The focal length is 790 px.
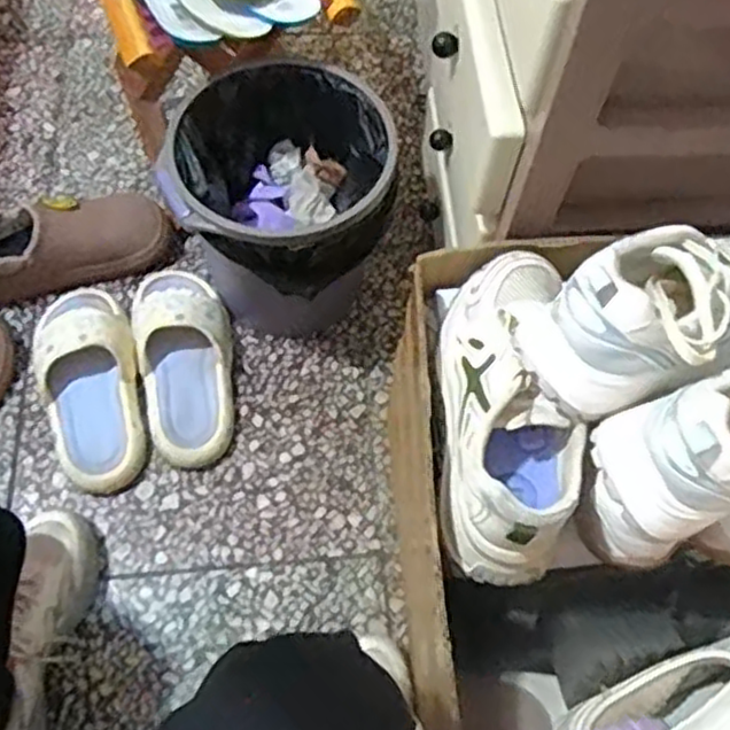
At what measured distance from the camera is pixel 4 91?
3.833 feet

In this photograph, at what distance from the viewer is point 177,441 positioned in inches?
35.70

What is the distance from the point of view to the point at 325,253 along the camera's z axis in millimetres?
778

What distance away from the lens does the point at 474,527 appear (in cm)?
58.4

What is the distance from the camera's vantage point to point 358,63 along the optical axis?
3.969 feet

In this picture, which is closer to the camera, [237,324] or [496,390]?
[496,390]

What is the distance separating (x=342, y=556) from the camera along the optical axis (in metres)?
0.874

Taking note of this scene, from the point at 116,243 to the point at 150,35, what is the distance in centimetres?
27.5

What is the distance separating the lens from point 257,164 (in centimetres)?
92.9

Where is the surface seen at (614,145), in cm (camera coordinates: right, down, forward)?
(18.9, -16.7, 58.6)

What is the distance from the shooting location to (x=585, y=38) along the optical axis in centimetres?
48.6

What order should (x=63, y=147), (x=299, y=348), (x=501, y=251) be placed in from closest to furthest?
(x=501, y=251) → (x=299, y=348) → (x=63, y=147)

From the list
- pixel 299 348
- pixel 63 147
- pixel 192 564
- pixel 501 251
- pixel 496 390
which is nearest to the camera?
pixel 496 390

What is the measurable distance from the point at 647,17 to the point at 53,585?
27.95 inches

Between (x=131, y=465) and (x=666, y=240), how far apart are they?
2.052 ft

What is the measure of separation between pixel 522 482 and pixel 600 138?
261mm

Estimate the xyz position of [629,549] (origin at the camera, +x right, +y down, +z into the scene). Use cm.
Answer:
(19.3, 13.2, 58.8)

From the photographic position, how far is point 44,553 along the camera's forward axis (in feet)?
2.624

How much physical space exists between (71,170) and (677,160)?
818 mm

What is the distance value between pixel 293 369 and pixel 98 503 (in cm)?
26.4

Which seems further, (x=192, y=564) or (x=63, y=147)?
(x=63, y=147)

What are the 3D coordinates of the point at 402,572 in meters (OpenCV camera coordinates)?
(0.040, 0.218, 0.865)

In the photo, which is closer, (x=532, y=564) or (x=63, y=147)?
(x=532, y=564)
